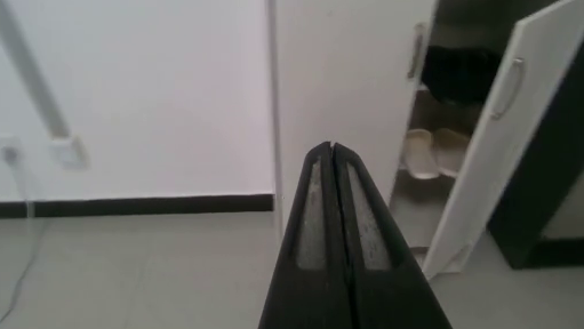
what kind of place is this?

It's an indoor room with white walls and a light grey floor.

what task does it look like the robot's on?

Unclear, maybe opening or closing a cabinet door.

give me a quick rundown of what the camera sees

A white cabinet stands against a white wall with one door swung open, showing a pair of light-coloured shoes or slippers and something dark above them. The floor is pale grey with a dark baseboard, and a cable hangs down the wall on the left. The dark gripper fingers are in the foreground, and the background is a bit blurry.

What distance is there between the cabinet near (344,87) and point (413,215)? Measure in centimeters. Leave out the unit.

52.7

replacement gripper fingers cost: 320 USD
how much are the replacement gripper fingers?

The replacement gripper fingers cost 320 USD.

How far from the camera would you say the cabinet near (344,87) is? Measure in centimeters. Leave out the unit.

62.0

